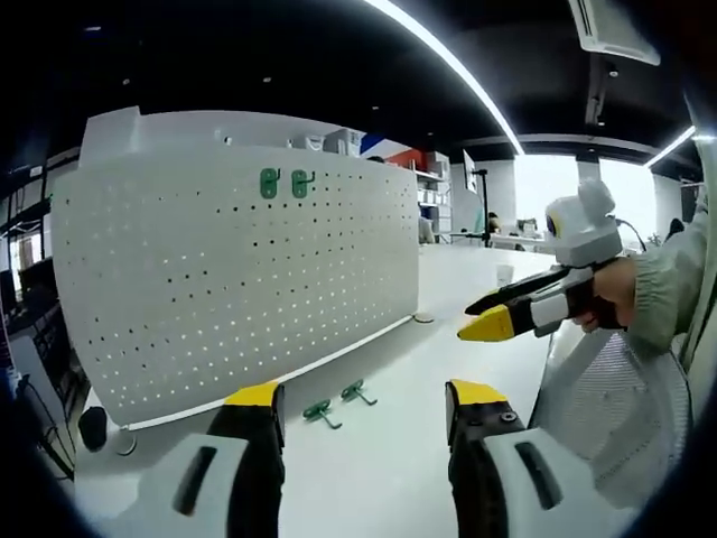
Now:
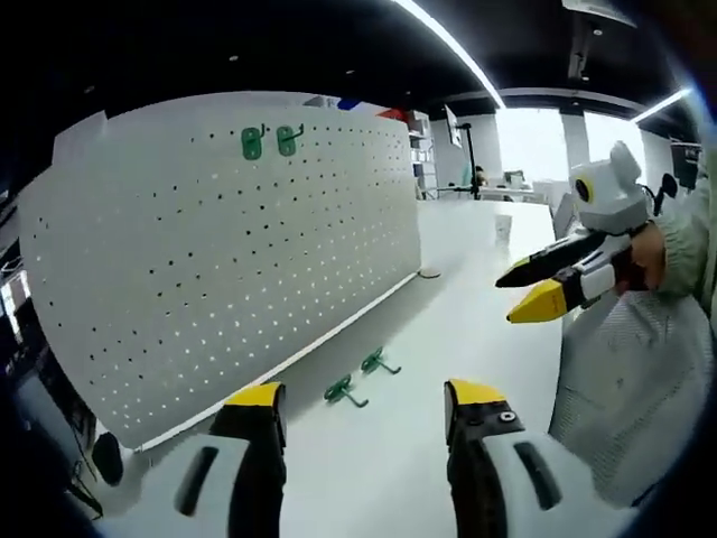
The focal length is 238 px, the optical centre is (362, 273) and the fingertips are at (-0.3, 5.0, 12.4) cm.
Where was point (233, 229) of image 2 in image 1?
[245, 256]
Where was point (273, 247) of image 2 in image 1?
[279, 277]
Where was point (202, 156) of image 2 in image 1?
[224, 188]
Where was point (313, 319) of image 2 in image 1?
[306, 347]
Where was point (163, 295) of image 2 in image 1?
[176, 301]
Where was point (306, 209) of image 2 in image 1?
[312, 246]
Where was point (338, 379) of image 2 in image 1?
[317, 402]
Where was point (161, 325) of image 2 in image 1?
[170, 327]
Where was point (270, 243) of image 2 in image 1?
[276, 274]
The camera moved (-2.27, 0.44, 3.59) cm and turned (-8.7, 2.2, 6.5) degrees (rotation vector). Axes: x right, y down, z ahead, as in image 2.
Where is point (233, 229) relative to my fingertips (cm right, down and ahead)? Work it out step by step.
Same point in image 1: (245, 256)
Lens distortion: too large to triangulate
Estimated depth ≈ 24.6 cm
Right of the camera ≈ -15.1 cm
Down from the camera ≈ -5.2 cm
Offset = (right, down, depth) − fingertips = (-15.1, -5.2, 24.6) − (-0.3, 5.0, 12.4) = (-14.8, -10.2, 12.2) cm
Between the fingers? no
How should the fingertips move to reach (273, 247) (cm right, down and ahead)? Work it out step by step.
Same point in image 1: (279, 277)
Lens distortion: small
Corrected for the turn = (279, 277) rotated by (8.7, -2.2, -6.5) degrees = (267, 251)
Disparity in x = 267 − 273 = -6 px, too small to triangulate
Estimated depth ≈ 29.1 cm
Right of the camera ≈ -11.4 cm
Down from the camera ≈ -3.4 cm
Offset = (right, down, depth) − fingertips = (-11.4, -3.4, 29.1) − (-0.3, 5.0, 12.4) = (-11.1, -8.4, 16.7) cm
Between the fingers? no
